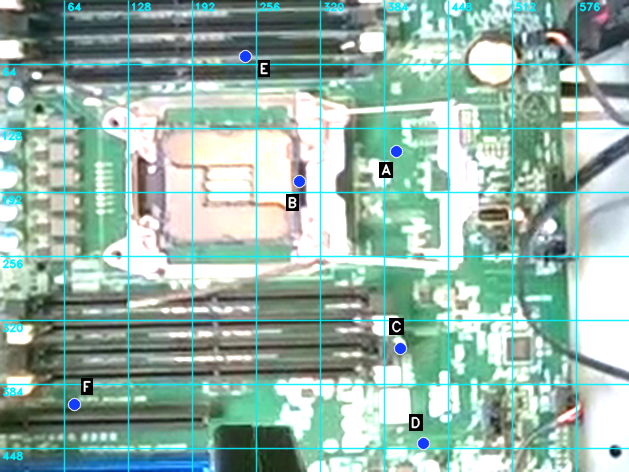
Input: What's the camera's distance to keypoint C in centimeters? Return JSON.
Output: {"result_cm": 36.5}
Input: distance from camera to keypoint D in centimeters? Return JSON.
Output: {"result_cm": 37.7}
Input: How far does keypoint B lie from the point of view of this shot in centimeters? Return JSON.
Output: {"result_cm": 35.8}
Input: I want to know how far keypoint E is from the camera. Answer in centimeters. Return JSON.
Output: {"result_cm": 35.2}
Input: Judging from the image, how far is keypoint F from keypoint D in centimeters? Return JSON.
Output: {"result_cm": 14.8}
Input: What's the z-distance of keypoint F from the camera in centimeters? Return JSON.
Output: {"result_cm": 35.4}
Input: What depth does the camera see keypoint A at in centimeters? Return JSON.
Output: {"result_cm": 36.6}
